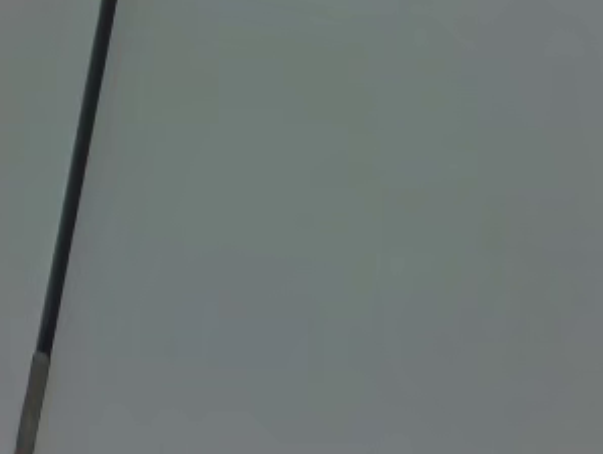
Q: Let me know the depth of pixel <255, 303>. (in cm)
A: I'd say 32.3 centimetres.
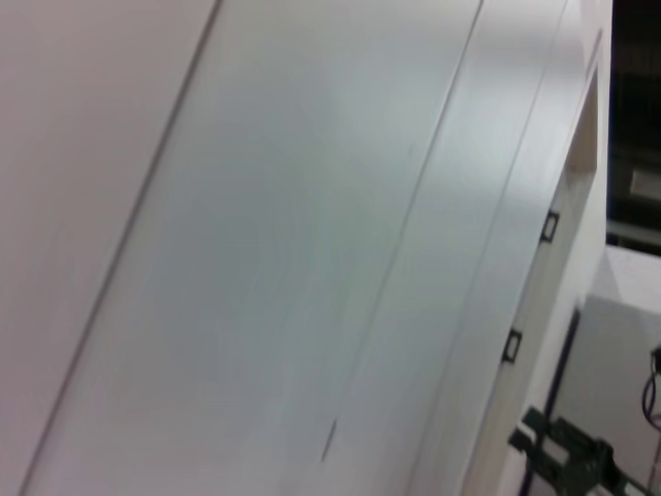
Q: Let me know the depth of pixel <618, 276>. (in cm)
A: I'd say 159.1 centimetres.
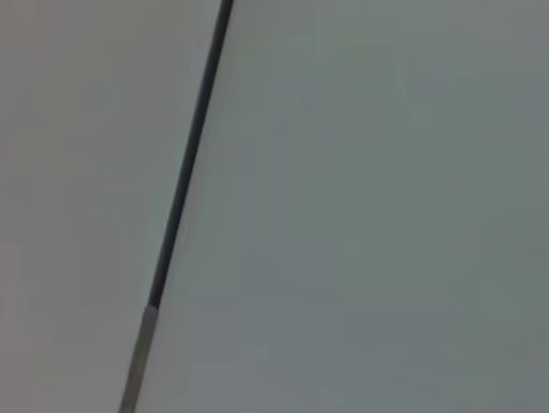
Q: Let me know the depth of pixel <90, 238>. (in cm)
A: I'd say 32.6 centimetres.
